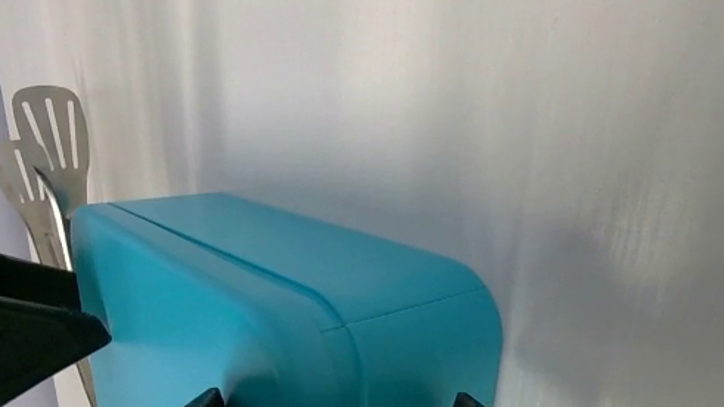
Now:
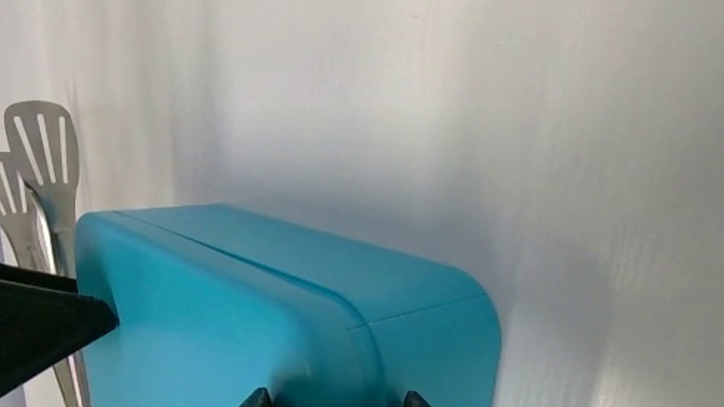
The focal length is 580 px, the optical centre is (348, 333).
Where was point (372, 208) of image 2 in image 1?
[366, 193]
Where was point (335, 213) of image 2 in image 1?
[330, 198]
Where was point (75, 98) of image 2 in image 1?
[83, 80]
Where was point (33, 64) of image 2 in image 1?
[43, 48]
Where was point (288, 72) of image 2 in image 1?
[280, 51]
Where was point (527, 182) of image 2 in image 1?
[523, 164]
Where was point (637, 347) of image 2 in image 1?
[642, 345]
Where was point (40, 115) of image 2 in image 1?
[48, 100]
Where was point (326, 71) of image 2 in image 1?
[318, 48]
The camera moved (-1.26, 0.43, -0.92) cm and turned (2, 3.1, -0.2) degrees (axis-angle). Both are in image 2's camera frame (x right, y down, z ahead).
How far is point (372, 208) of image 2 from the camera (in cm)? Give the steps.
In image 1: (366, 193)
Lens distortion: small
Without the rotation = (366, 193) rotated by (-2, -3.1, 0.2) degrees = (335, 214)
Parallax in x = 335 - 372 = -37 px
Pixels from centre = 335 - 348 = -13 px
Depth = (focal length * move right - pixels from centre * move ahead) / parallax = (580 * (-1.26) - (-13) * (-0.92)) / (-37) = (-730.8 - 11.96) / (-37) = -742.76 / (-37) = 20.1 cm
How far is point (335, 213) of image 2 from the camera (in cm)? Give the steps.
In image 1: (330, 198)
Lens distortion: small
Without the rotation = (330, 198) rotated by (-2, -3.1, 0.2) degrees = (299, 219)
Parallax in x = 299 - 335 = -36 px
Pixels from centre = 299 - 348 = -49 px
Depth = (focal length * move right - pixels from centre * move ahead) / parallax = (580 * (-1.26) - (-49) * (-0.92)) / (-36) = (-730.8 - 45.08) / (-36) = -775.88 / (-36) = 21.6 cm
